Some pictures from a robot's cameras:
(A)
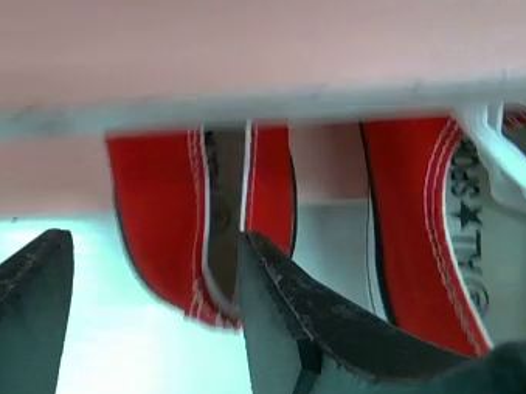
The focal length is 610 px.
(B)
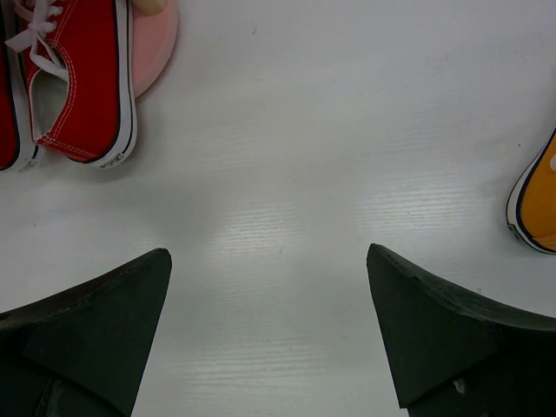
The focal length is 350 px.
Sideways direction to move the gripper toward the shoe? left
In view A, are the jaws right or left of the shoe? left
